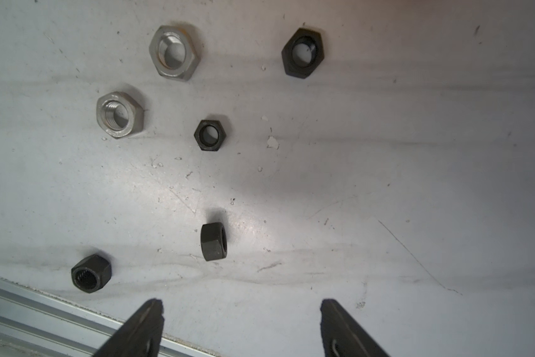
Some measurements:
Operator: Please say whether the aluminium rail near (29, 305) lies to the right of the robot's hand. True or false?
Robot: false
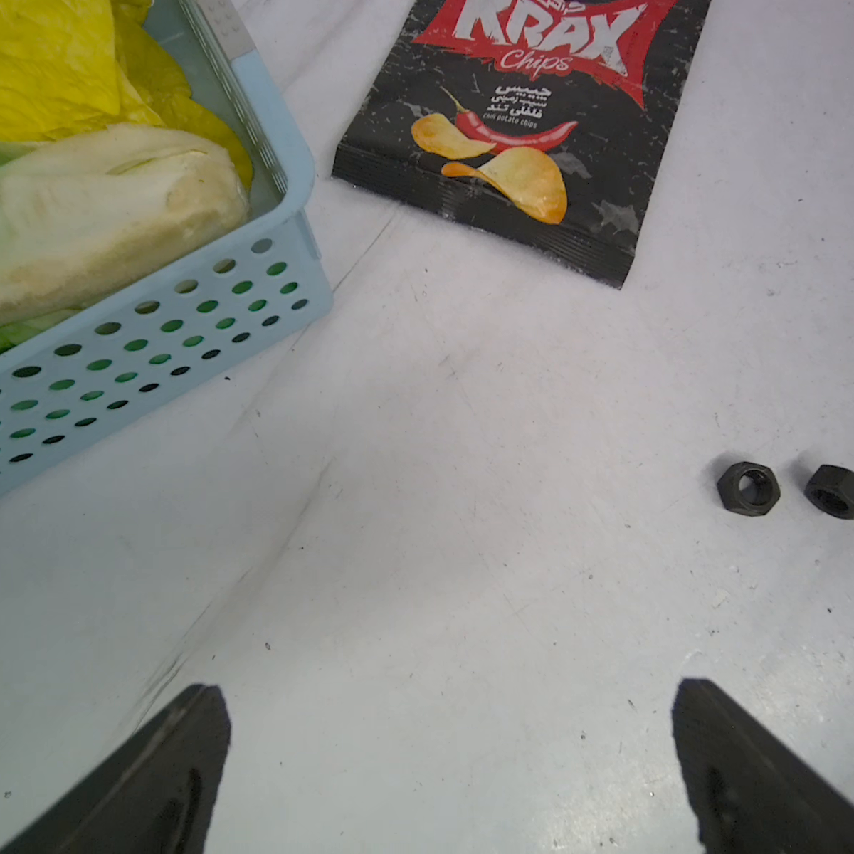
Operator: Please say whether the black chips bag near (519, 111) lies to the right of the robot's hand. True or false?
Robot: true
